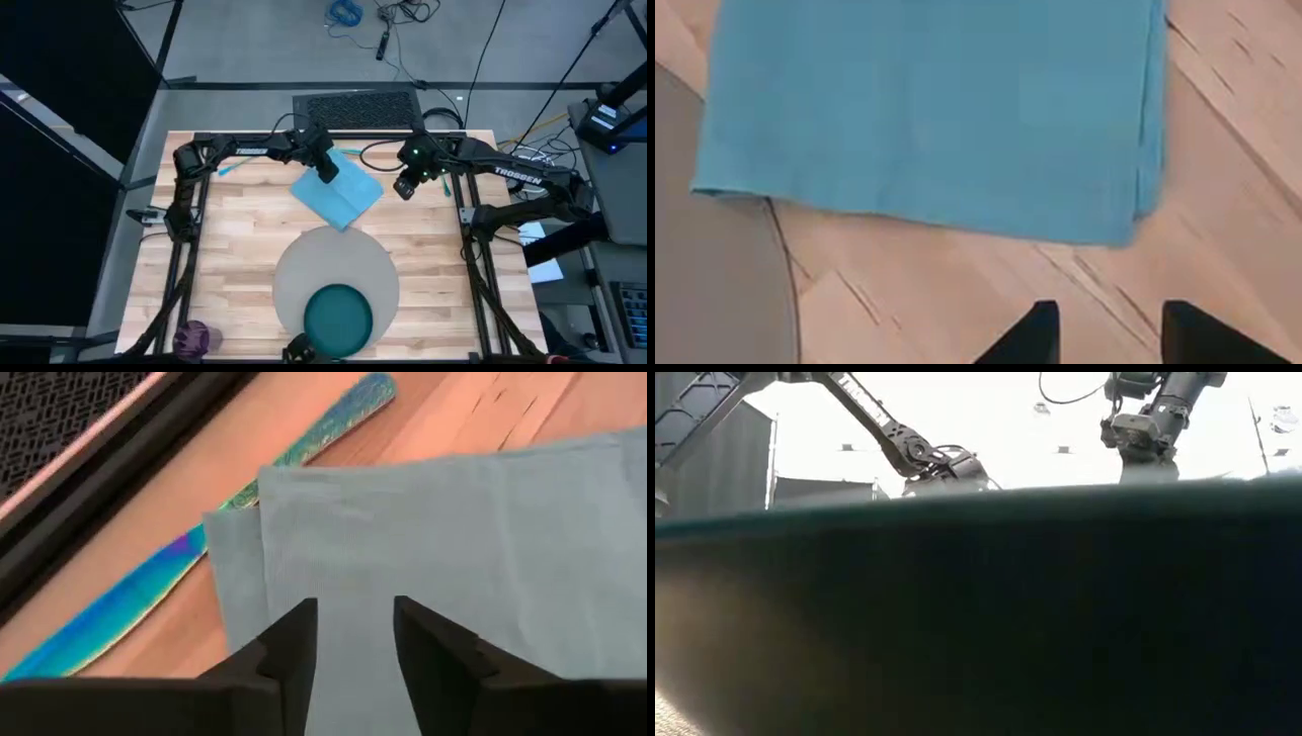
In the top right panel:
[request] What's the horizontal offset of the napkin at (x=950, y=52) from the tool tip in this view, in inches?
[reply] left by 2.4 in
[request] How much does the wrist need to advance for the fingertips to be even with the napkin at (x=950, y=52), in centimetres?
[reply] about 20.8 cm
